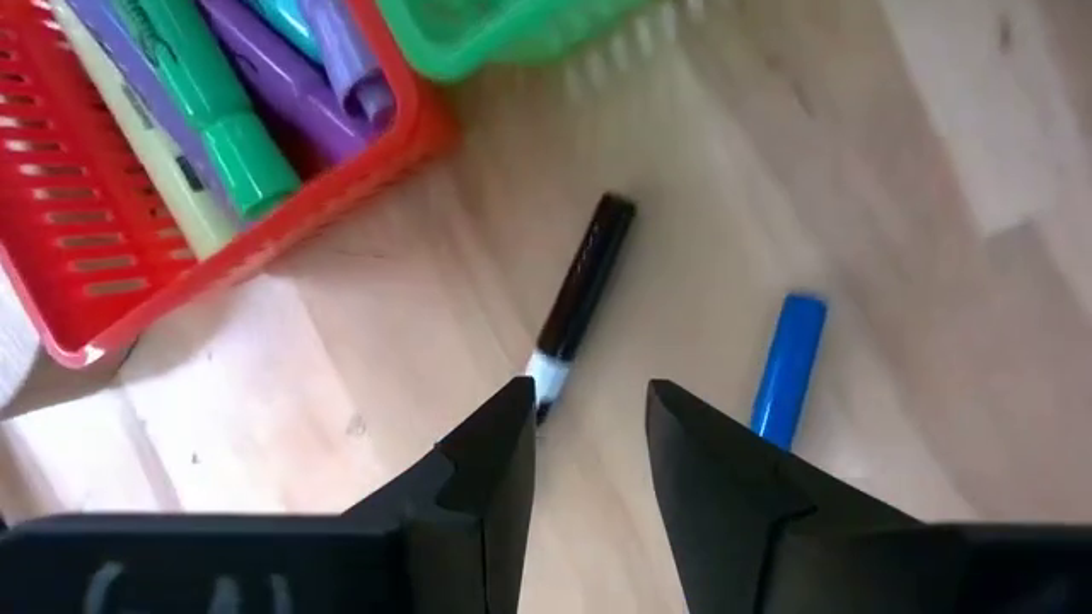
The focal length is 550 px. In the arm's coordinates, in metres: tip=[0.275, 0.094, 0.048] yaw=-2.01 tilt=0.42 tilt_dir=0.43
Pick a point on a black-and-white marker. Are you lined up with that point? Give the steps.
Black-and-white marker: at (580, 299)
Going straight down, the gripper lands at: (641, 368)
Gap right in the picture ~ -0.015 m
Gap up in the picture ~ 0.020 m
Picture right, in the arm's axes = (cos(yaw), sin(yaw)) = (cos(-2.01), sin(-2.01)) = (-0.425, -0.905)
Picture up, in the arm's axes = (-sin(yaw), cos(yaw)) = (0.905, -0.425)
Move = gap right * picture right + gap up * picture up = -0.015 * (-0.425, -0.905) + 0.020 * (0.905, -0.425) = (0.024, 0.005) m
Goal = tip + move = (0.275, 0.094) + (0.024, 0.005) = (0.299, 0.099) m
Length of the move = sqrt(0.024**2 + 0.005**2) = 0.025 m
Lined up (within 0.02 m)? 0.025 >= 0.02, so no
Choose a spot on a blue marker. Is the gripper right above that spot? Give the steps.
Blue marker: at (790, 369)
Going straight down, the gripper lands at: (641, 368)
Gap right in the picture ~ 0.037 m
Gap up in the picture ~ 0.003 m
Picture right, in the arm's axes = (cos(yaw), sin(yaw)) = (cos(-2.01), sin(-2.01)) = (-0.425, -0.905)
Picture up, in the arm's axes = (-sin(yaw), cos(yaw)) = (0.905, -0.425)
Move = gap right * picture right + gap up * picture up = 0.037 * (-0.425, -0.905) + 0.003 * (0.905, -0.425) = (-0.013, -0.035) m
Goal = tip + move = (0.275, 0.094) + (-0.013, -0.035) = (0.262, 0.059) m
Length of the move = sqrt((-0.013)**2 + (-0.035)**2) = 0.037 m
Lined up (within 0.02 m)? 0.037 >= 0.02, so no
